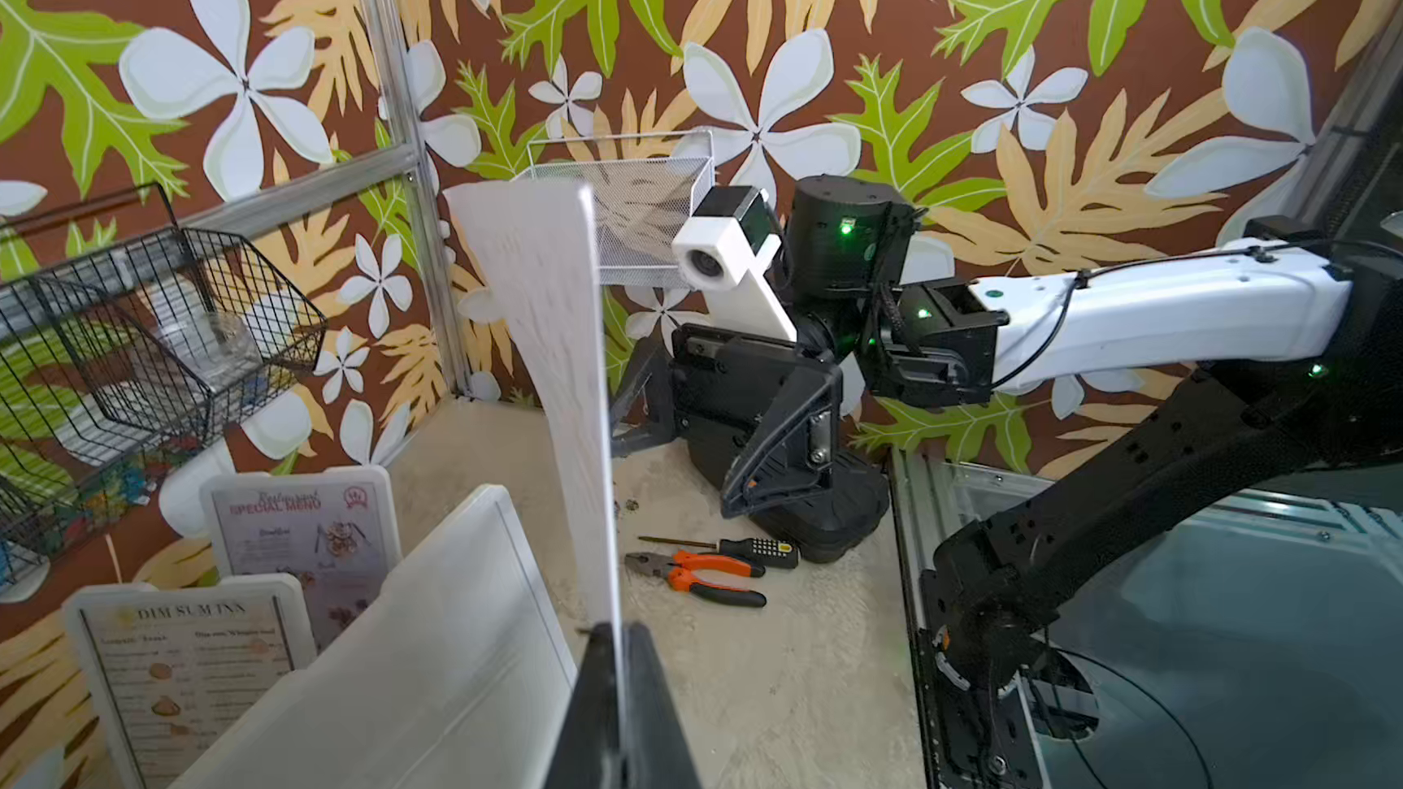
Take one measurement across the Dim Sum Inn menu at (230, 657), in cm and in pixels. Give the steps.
Actual span ~ 18.0 cm
Edges: (94, 705), (309, 630)
Span in the image = sqrt((309 - 94)**2 + (705 - 630)**2) = 228 px
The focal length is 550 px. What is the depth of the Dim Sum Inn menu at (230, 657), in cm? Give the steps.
Distance = focal length * actual span / span in the image = 550 * 18.0 / 228 = 43.4 cm
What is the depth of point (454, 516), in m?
0.341
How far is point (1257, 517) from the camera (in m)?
0.679
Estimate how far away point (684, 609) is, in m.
0.611
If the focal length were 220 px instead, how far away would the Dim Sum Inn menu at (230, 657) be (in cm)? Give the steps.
Distance = focal length * actual span / span in the image = 220 * 18.0 / 228 = 17.4 cm
